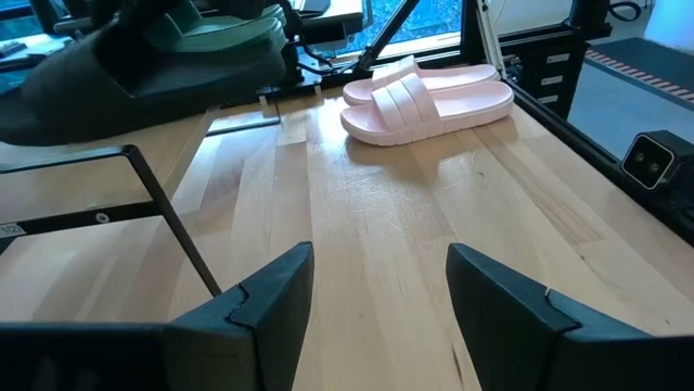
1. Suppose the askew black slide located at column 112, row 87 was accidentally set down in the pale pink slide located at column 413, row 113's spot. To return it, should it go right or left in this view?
left
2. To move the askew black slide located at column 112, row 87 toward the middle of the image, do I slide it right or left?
right
